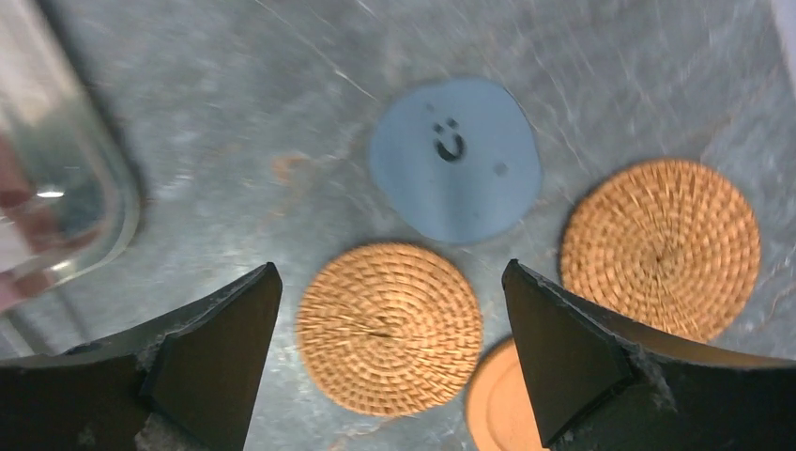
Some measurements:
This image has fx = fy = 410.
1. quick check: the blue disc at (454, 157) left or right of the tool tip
right
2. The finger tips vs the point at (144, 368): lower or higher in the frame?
higher
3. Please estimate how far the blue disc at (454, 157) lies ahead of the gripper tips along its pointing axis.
~7.8 centimeters
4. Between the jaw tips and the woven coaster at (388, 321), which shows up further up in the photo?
the jaw tips
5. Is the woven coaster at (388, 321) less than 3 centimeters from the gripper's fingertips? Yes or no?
no
